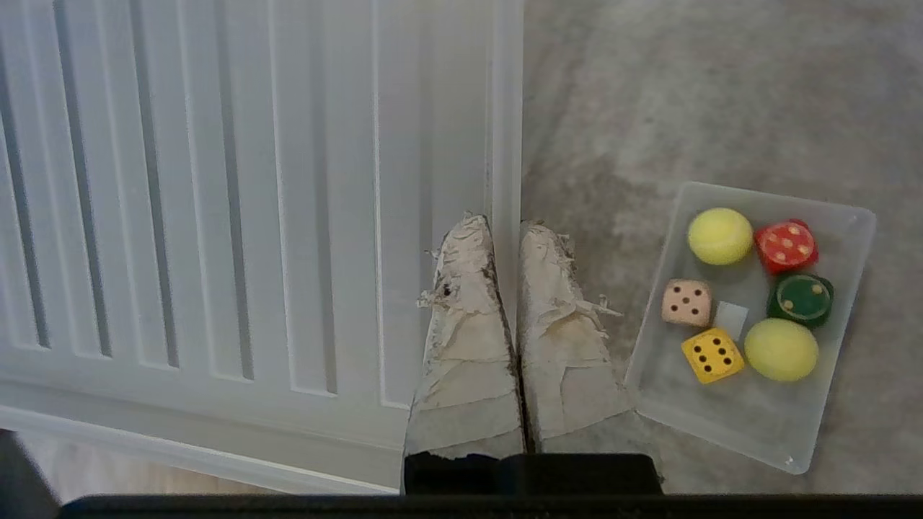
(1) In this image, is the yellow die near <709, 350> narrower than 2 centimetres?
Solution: No
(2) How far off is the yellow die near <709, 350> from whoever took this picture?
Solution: Roughly 52.0 centimetres
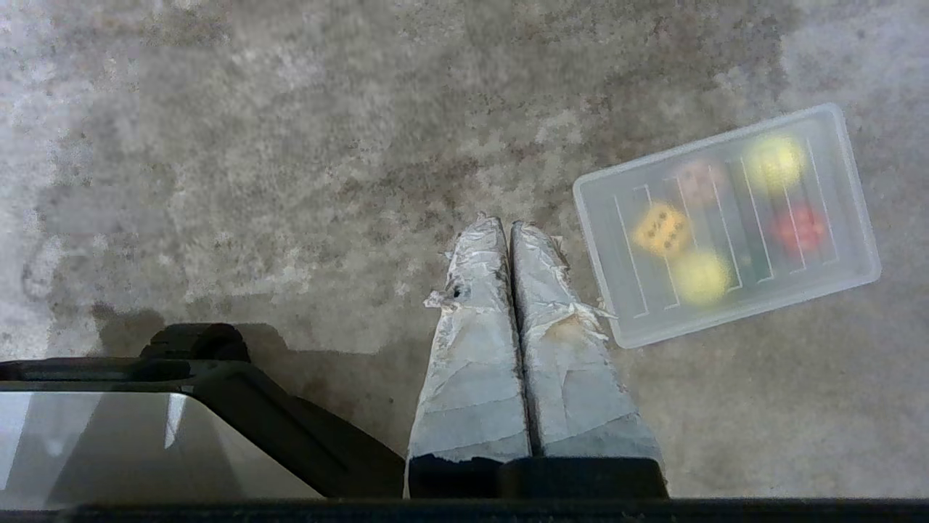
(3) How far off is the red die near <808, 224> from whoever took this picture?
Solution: Roughly 48.4 centimetres
